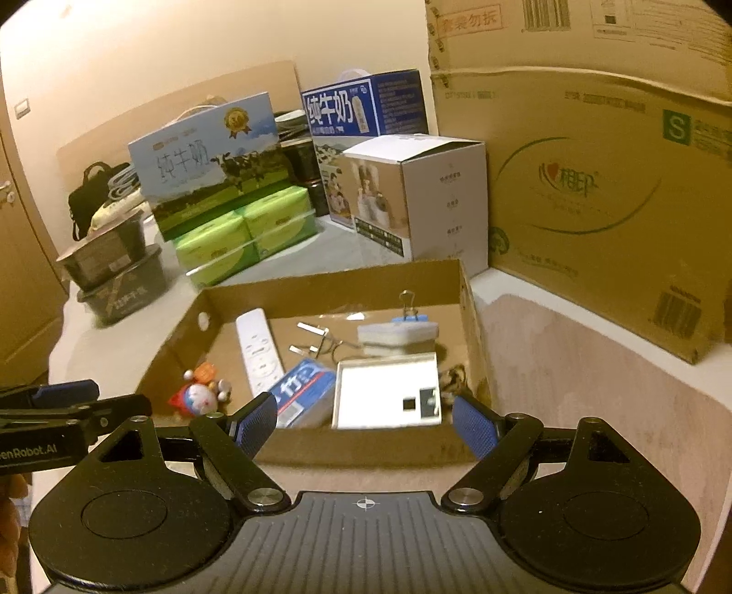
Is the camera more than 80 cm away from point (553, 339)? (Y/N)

N

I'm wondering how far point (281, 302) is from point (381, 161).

approx. 21.2 cm

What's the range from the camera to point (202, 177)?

approx. 52.1 cm

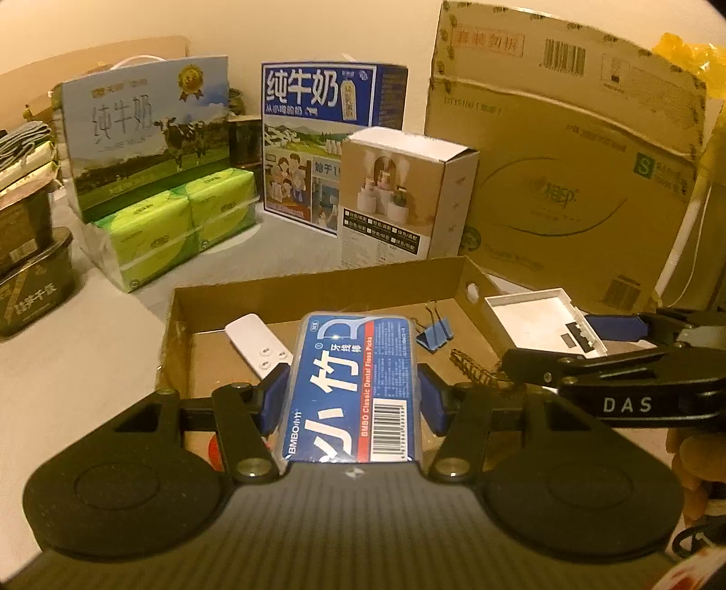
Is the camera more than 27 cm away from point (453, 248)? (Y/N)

Y

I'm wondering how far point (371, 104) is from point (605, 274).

approx. 40.0 cm

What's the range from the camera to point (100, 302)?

approx. 36.3 cm

